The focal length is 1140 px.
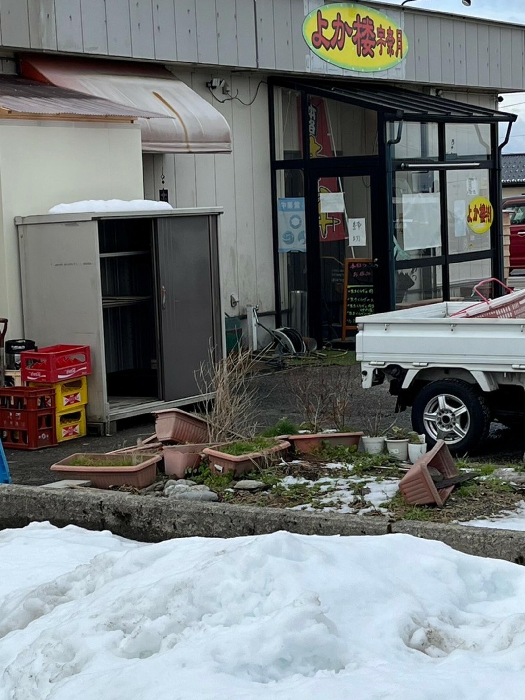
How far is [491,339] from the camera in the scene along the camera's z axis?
9.17 m

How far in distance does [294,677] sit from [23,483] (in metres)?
5.50

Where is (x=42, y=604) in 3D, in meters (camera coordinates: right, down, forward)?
(-0.97, 1.12, 5.03)

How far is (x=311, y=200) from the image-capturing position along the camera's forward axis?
16.6m

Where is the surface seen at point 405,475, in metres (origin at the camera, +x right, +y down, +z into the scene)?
(0.97, 0.85, 7.76)

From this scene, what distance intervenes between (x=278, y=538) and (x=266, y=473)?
11.6 ft

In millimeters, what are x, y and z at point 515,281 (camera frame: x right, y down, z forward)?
(6299, -1717, 28516)

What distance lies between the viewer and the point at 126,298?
39.4ft

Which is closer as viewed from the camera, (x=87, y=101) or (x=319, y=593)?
(x=319, y=593)

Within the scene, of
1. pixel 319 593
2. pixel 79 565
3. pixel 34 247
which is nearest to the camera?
pixel 319 593

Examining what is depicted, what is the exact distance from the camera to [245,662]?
4.07 m

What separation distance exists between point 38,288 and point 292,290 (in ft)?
20.7

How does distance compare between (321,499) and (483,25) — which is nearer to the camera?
(321,499)

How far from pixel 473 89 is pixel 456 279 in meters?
4.91

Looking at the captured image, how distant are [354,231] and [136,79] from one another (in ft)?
13.1

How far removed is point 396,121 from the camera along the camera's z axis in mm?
16104

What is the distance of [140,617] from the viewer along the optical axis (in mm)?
4465

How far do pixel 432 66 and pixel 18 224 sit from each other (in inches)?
413

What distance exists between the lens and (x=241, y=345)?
16.2 m

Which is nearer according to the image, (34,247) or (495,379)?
(495,379)

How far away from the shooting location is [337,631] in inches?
168

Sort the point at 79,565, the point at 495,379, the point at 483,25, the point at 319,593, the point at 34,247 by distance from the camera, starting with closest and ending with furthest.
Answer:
the point at 319,593 → the point at 79,565 → the point at 495,379 → the point at 34,247 → the point at 483,25

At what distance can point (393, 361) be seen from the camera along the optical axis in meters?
9.60
